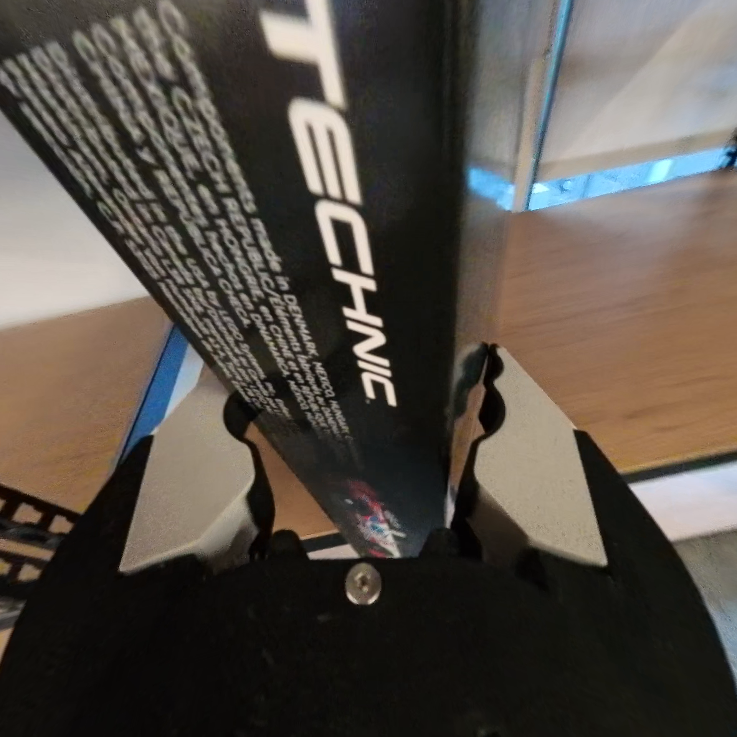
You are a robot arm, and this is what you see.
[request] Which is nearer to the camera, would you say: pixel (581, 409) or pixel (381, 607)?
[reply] Pixel (381, 607)
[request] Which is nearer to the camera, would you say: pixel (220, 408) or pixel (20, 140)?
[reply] Pixel (220, 408)
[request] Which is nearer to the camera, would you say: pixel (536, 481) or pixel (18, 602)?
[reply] Pixel (536, 481)
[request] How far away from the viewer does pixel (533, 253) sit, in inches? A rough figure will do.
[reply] Approximately 24 inches
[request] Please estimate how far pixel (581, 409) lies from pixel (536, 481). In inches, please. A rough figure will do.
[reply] Approximately 15 inches
